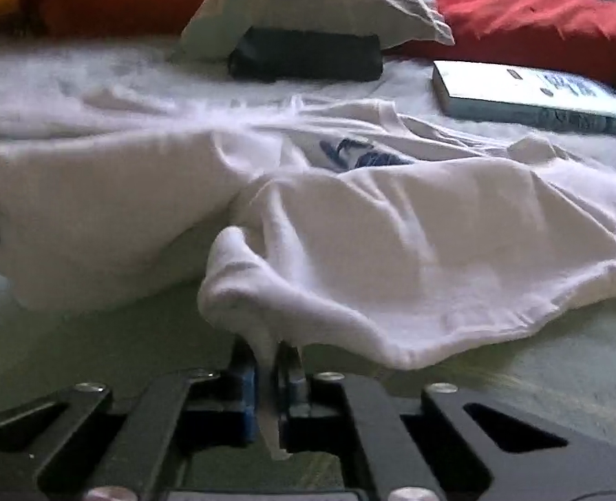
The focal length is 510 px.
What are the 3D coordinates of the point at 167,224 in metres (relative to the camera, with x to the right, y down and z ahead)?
(-0.052, -0.010, 0.185)

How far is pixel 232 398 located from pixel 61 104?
1.946ft

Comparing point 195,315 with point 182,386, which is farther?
point 195,315

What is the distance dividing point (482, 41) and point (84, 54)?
70.9cm

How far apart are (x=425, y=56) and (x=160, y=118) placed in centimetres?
47.9

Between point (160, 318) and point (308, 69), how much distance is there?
1.670ft

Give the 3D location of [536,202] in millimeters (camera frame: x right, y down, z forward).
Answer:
(136, -27, 282)

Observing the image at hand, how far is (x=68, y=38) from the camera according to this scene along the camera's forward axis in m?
0.978

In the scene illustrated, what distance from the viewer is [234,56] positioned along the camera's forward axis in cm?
67.9

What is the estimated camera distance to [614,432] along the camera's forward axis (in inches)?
7.63

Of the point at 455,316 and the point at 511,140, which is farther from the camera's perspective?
the point at 511,140

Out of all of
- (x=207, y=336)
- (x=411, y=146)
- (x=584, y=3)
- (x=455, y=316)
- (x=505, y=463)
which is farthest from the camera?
(x=584, y=3)

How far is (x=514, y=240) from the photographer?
26.8 cm

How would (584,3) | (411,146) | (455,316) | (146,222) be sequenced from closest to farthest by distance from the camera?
(146,222)
(455,316)
(411,146)
(584,3)

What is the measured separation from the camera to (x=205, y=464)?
0.173 m

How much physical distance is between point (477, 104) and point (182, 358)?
1.516 ft

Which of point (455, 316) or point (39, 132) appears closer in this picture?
point (455, 316)

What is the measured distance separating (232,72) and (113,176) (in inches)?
21.83

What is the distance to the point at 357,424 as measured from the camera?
79 millimetres

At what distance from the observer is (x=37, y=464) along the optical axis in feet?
0.193

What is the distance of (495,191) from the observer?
0.271 m

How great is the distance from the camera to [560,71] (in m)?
0.716

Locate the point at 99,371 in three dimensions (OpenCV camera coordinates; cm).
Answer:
(-9.7, 5.8, 22.3)
